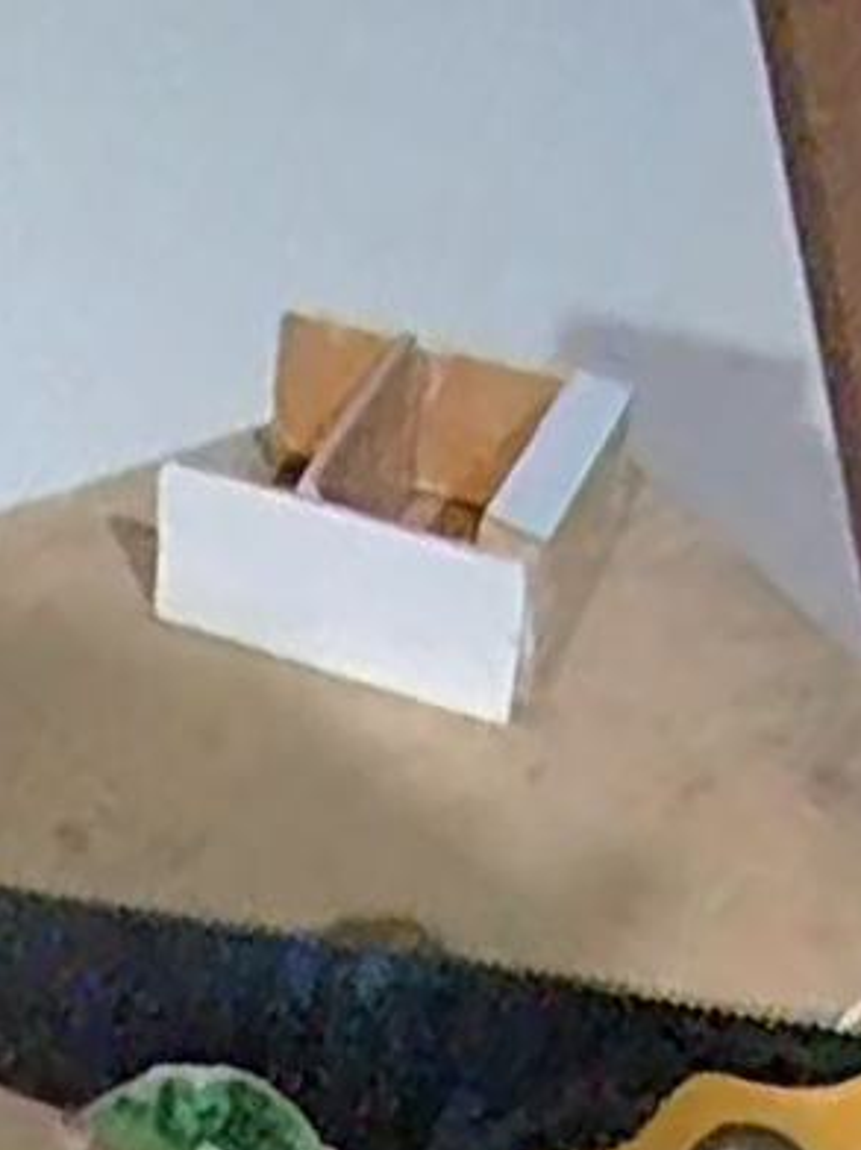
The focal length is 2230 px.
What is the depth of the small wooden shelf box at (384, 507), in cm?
64.9
